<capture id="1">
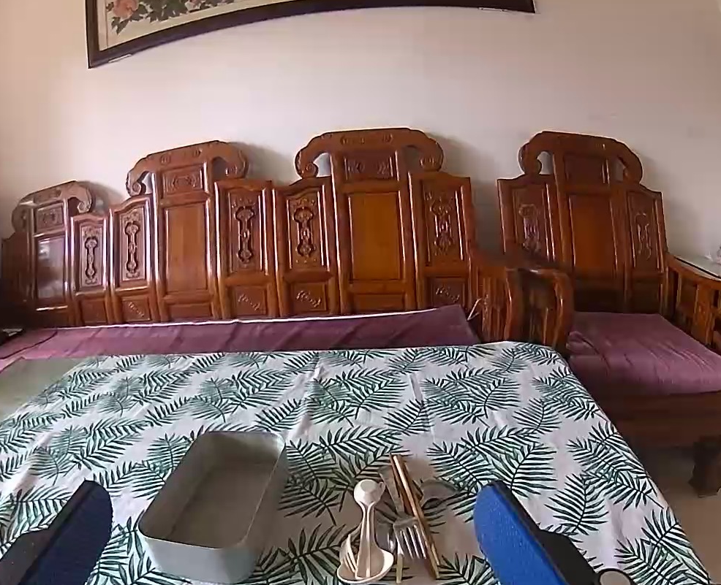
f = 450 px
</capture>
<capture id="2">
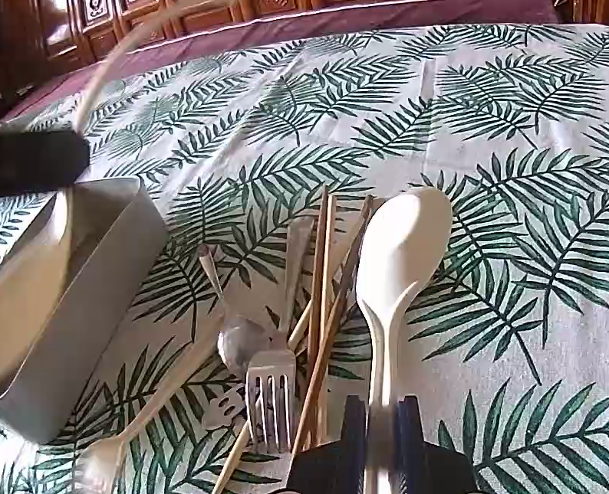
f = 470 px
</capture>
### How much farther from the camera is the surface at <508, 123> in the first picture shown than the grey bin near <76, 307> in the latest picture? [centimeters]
123.2 cm

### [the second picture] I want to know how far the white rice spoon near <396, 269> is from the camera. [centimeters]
13.5 cm

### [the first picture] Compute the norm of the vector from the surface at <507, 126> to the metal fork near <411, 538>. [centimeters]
148.8 cm

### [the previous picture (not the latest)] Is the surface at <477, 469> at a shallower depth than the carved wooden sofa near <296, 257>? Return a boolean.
true

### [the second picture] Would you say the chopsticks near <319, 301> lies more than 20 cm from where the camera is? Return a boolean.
true

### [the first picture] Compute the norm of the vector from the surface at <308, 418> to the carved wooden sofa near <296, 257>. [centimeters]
97.2 cm

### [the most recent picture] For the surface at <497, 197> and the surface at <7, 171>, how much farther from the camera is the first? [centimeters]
20.2 cm

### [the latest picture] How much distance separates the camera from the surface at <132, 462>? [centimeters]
23.7 cm

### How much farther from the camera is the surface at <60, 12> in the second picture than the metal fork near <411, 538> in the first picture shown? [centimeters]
110.9 cm

